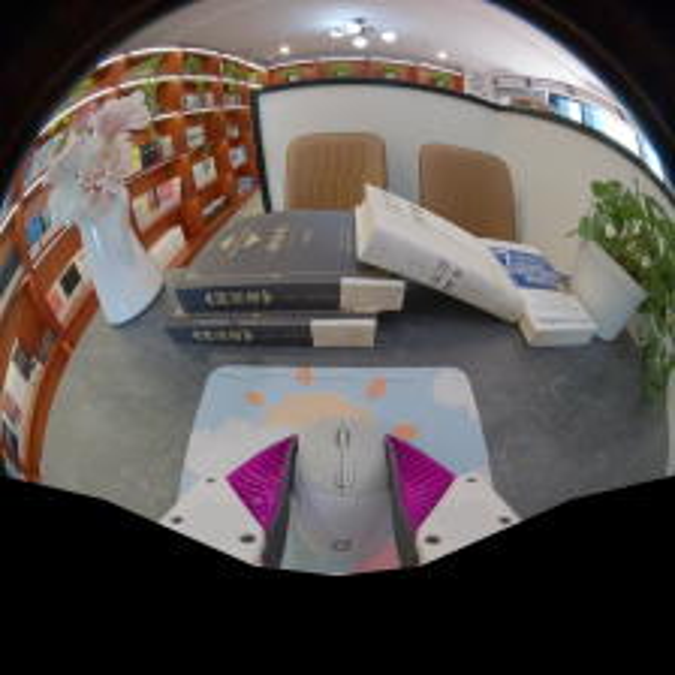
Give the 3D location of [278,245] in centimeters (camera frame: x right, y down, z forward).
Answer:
(-6.7, -10.2, 27.8)

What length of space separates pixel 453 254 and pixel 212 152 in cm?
310.2

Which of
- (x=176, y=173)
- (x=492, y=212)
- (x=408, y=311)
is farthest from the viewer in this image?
(x=176, y=173)

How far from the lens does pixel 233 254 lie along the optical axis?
272 millimetres

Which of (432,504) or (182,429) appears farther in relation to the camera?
(182,429)

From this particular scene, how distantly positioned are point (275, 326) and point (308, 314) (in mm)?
34

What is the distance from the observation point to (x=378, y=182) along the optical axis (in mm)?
922

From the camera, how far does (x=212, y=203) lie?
2336mm

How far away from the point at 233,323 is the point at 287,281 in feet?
0.233

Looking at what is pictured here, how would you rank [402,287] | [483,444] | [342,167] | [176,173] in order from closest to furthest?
[483,444] → [402,287] → [342,167] → [176,173]

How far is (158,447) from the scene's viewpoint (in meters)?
0.187

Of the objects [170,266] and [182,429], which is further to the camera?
[170,266]

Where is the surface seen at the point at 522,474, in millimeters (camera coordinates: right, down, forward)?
(158, 118, 157)

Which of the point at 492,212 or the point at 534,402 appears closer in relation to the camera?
the point at 534,402

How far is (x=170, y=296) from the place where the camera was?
0.342 m

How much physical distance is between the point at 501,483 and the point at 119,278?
50.8 cm

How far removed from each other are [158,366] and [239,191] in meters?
3.312

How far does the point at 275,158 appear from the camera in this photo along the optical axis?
985mm

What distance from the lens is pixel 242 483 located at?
0.311 feet

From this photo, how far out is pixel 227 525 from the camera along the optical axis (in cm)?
6.4

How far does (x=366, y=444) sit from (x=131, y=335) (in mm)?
352

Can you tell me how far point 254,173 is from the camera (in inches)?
125.68

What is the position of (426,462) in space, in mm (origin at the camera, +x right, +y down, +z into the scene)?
(44, 63, 116)
